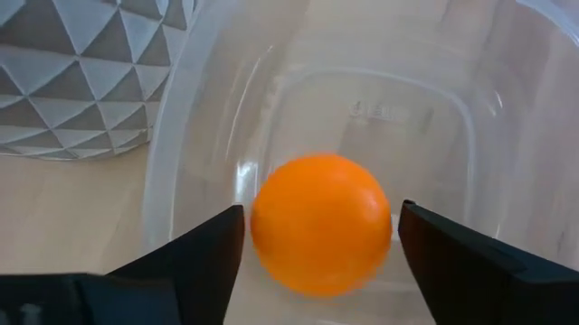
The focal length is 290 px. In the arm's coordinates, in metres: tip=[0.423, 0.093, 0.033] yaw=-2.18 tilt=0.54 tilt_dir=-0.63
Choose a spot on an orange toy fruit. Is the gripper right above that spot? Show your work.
Orange toy fruit: pixel (322, 224)
Going straight down, the gripper lands at: (319, 216)
Error right in the image ~ -0.002 m
Error up in the image ~ -0.003 m
Image right, in the arm's axes = (cos(yaw), sin(yaw)) = (cos(-2.18), sin(-2.18)) = (-0.572, -0.820)
Image up, in the arm's axes = (-sin(yaw), cos(yaw)) = (0.820, -0.572)
Move = error right * image right + error up * image up = -0.002 * (-0.572, -0.820) + (-0.003) * (0.820, -0.572) = (-0.001, 0.003) m
New position = tip + move = (0.423, 0.093) + (-0.001, 0.003) = (0.422, 0.096) m
Distance to move = sqrt((-0.001)**2 + 0.003**2) = 0.003 m
Lined up (within 0.02 m)? 0.003 < 0.02, so yes
